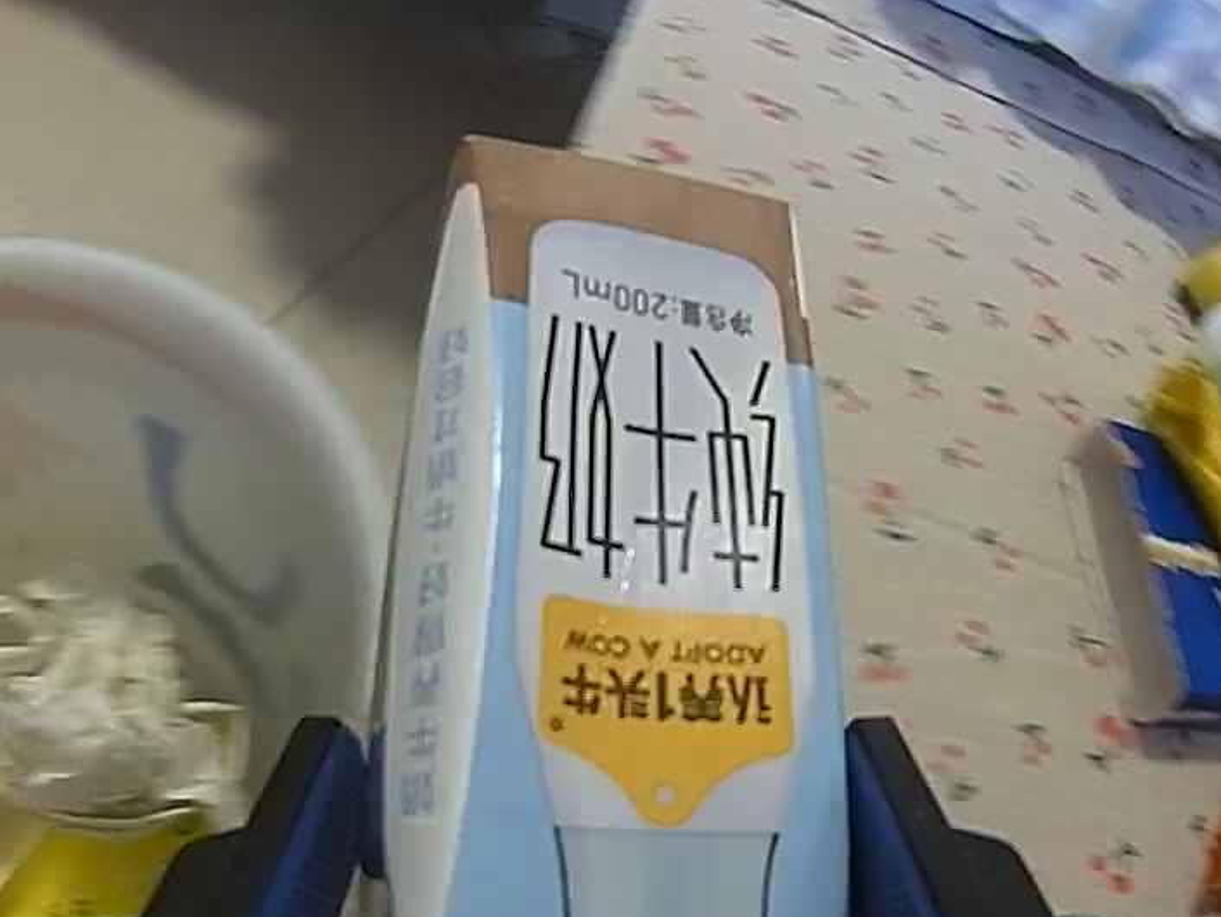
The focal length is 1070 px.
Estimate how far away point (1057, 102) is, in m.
0.445
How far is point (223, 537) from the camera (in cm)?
31.0
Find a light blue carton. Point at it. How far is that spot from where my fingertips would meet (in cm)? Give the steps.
Where the fingertips would meet: at (592, 756), depth ~ 13.1 cm
Light blue carton: at (613, 751), depth ~ 10.1 cm
Forward = object depth - fingertip depth = 10.1 - 13.1 = -3.0 cm
Right of the fingertips ~ 0.2 cm
Down from the fingertips ~ -0.8 cm
Total distance = sqrt(forward**2 + right**2 + down**2) = sqrt((-3.0)**2 + 0.2**2 + (-0.8)**2) = 3.1 cm
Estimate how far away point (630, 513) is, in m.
0.113
